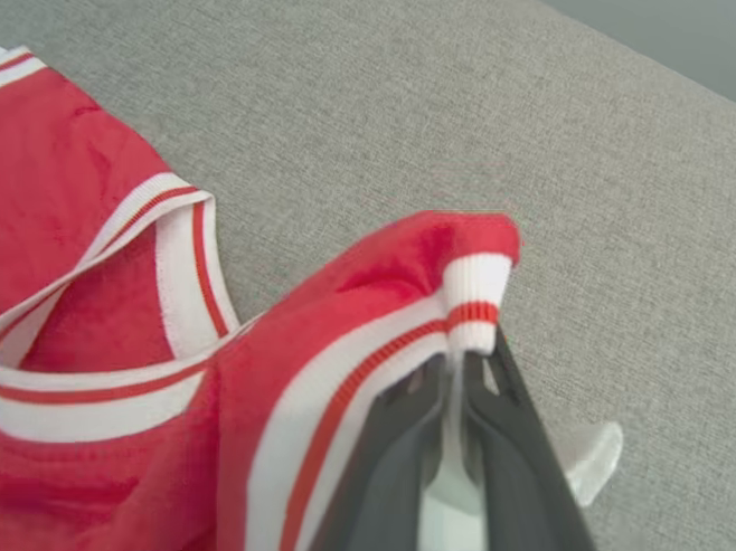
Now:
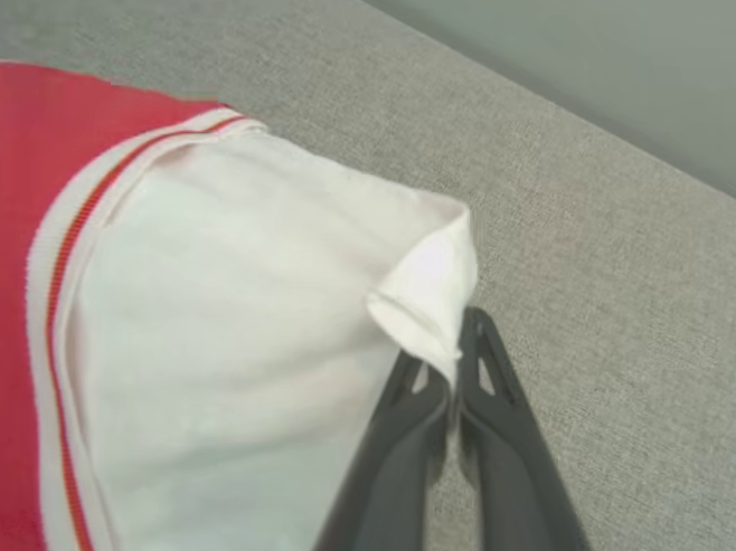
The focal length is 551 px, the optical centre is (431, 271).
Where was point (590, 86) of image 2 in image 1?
[585, 15]
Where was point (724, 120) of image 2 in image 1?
[715, 43]
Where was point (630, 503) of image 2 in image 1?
[638, 345]
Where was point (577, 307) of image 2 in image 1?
[586, 179]
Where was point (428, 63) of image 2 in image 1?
out of view
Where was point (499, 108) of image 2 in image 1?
[506, 7]
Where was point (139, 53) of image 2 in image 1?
out of view
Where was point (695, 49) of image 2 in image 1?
out of view
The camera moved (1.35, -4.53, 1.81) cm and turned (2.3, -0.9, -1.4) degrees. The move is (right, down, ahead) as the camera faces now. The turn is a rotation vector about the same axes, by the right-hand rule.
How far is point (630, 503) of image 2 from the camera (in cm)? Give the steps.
Match in image 1: (638, 345)
Lens distortion: small
Without the rotation = (638, 345) rotated by (-2.3, 0.9, 1.4) degrees = (647, 373)
Shift in y = 373 - 503 = -130 px
Pixels from centre = 373 - 271 = 102 px
Depth = (focal length * move down - pixels from centre * move ahead) / shift = (551 * (-4.53) - 102 * 1.81) / (-130) = (-2496.03 - 184.62) / (-130) = -2680.65 / (-130) = 20.6 cm
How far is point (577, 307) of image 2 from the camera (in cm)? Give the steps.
Match in image 1: (586, 179)
Lens distortion: small
Without the rotation = (586, 179) rotated by (-2.3, 0.9, 1.4) degrees = (596, 205)
Shift in y = 205 - 307 = -102 px
Pixels from centre = 205 - 271 = -66 px
Depth = (focal length * move down - pixels from centre * move ahead) / shift = (551 * (-4.53) - (-66) * 1.81) / (-102) = (-2496.03 - (-119.46)) / (-102) = -2376.57 / (-102) = 23.3 cm
